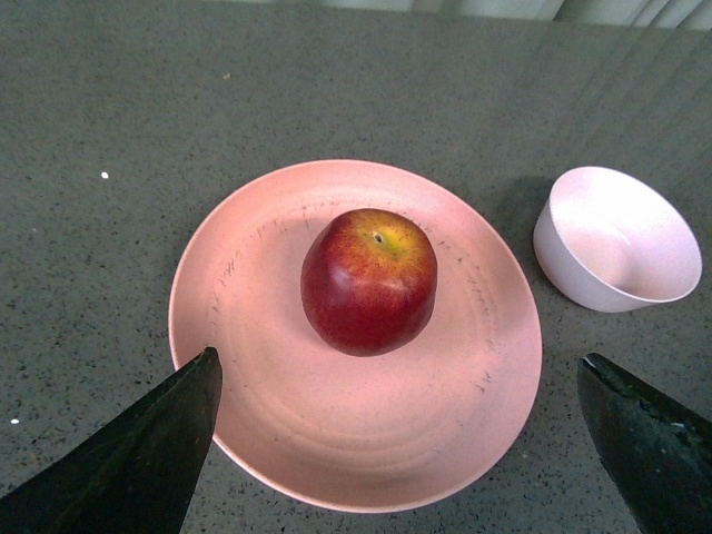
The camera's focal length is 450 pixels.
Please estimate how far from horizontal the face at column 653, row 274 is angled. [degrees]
~62 degrees

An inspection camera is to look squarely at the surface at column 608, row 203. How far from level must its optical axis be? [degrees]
~15 degrees

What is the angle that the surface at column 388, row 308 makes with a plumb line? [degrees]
~51 degrees

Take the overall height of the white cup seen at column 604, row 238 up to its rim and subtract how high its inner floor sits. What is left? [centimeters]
~4.1 cm

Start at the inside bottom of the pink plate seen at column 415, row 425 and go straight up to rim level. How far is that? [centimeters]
~2.5 cm

